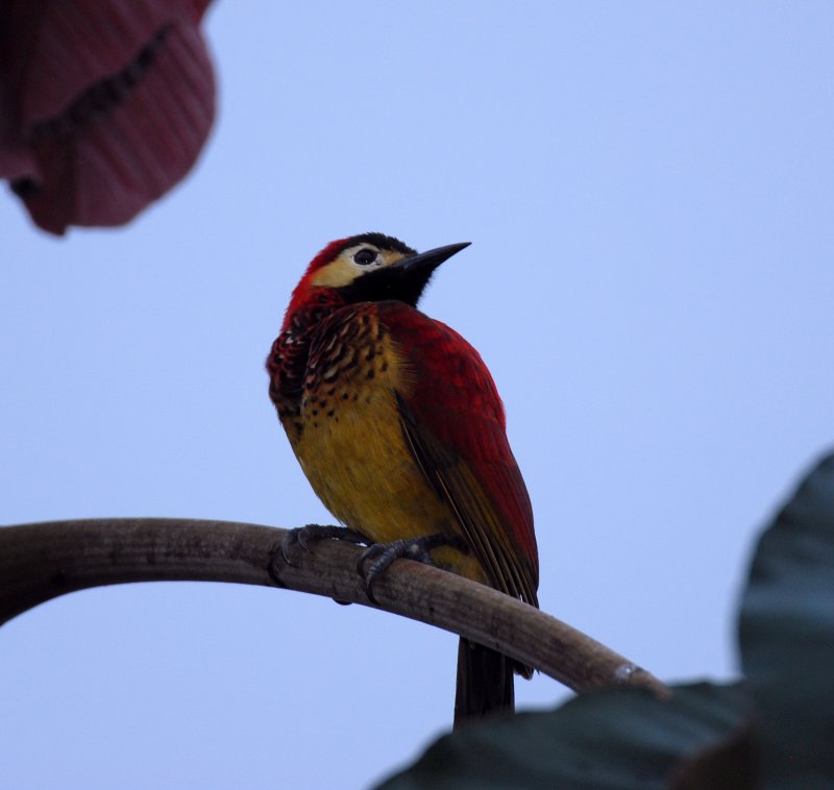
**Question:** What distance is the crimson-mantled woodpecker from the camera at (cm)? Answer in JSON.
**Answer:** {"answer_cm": 60.7}

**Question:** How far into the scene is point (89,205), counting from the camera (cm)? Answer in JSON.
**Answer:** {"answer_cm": 35.5}

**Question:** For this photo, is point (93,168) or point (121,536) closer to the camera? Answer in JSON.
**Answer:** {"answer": "point (93,168)"}

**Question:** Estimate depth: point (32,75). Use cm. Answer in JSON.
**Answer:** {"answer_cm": 34.7}

